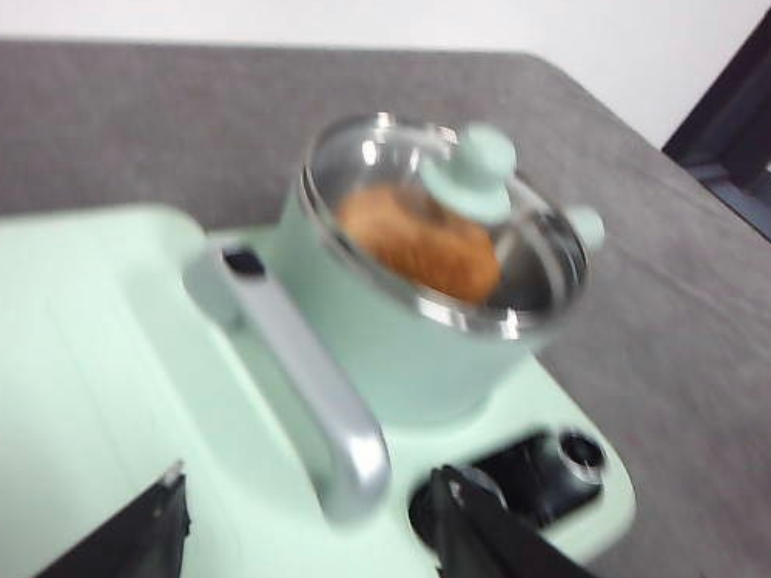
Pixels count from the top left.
What would a ruler say the lid at column 424, row 205 is, lengthwise?
A: 3.3cm
B: 15.1cm
C: 7.1cm
=> B
